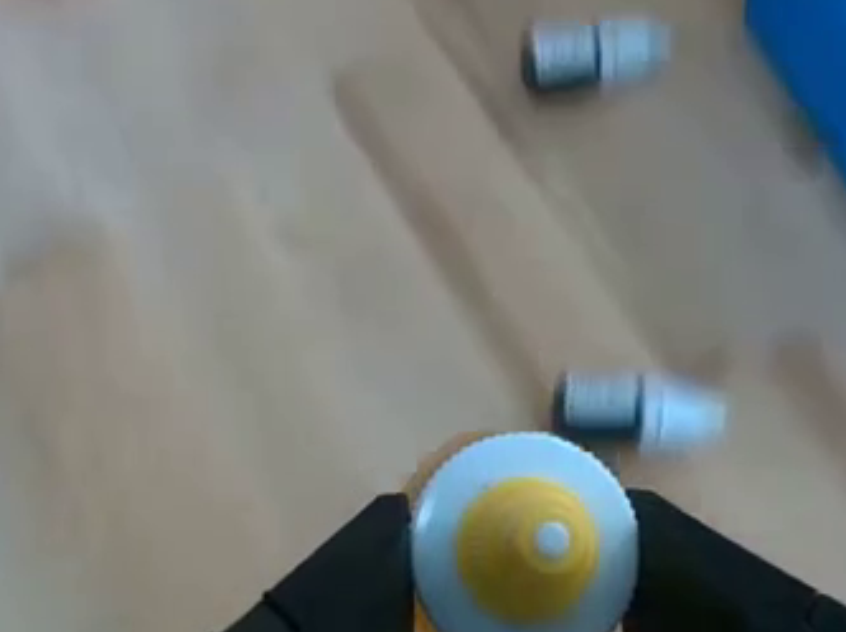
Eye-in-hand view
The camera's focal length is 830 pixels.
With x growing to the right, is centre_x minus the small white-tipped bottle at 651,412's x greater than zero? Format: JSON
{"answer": "no"}

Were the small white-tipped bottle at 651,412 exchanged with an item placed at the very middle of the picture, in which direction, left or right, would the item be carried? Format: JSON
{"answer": "right"}

